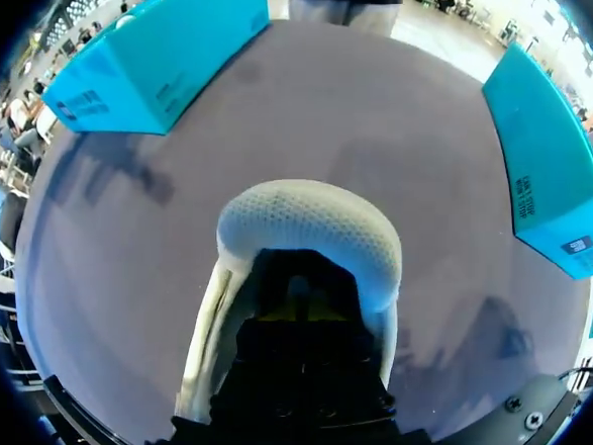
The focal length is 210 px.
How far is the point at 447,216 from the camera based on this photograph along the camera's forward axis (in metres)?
0.156

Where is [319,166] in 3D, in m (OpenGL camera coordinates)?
(0.019, 0.046, -0.171)

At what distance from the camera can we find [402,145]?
6.95 inches

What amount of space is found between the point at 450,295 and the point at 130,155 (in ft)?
1.177

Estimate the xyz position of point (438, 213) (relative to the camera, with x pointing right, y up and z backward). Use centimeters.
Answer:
(12.5, 0.7, -15.7)

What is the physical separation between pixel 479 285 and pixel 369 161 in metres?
0.159

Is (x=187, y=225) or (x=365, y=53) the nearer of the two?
(x=187, y=225)

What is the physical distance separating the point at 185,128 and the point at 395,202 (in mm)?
220

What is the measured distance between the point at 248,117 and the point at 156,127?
0.352 feet

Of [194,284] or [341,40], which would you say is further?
[341,40]

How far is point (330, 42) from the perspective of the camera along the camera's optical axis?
23.5cm

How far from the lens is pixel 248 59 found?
8.83 inches

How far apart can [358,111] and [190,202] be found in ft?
0.596

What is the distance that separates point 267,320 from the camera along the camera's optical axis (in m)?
0.079

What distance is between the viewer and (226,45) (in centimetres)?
20.3

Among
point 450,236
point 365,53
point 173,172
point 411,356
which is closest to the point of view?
point 411,356

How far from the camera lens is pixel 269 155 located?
0.175 metres

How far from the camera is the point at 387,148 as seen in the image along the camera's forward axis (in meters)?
0.175

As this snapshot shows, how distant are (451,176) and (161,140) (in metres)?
0.308

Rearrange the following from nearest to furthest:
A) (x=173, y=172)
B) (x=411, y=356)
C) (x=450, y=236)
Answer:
(x=411, y=356), (x=450, y=236), (x=173, y=172)

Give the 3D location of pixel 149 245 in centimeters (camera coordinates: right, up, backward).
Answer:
(-13.2, -2.1, -15.6)

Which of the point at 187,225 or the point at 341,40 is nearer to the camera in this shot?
the point at 187,225

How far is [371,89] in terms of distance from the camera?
0.200 meters
